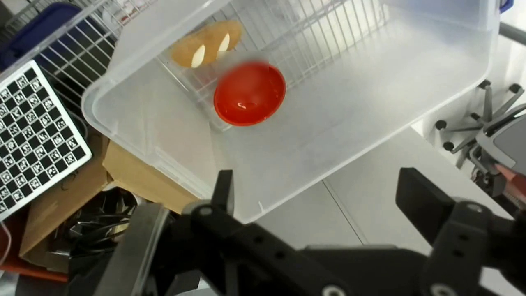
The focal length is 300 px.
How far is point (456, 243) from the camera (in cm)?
8.9
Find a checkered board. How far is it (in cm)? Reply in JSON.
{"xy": [37, 136], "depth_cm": 51.4}
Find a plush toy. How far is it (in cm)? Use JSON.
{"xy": [208, 42], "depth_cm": 52.9}
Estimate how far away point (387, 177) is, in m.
0.870
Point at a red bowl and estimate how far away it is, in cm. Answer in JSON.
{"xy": [250, 94], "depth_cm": 68.2}
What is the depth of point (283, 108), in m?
0.714
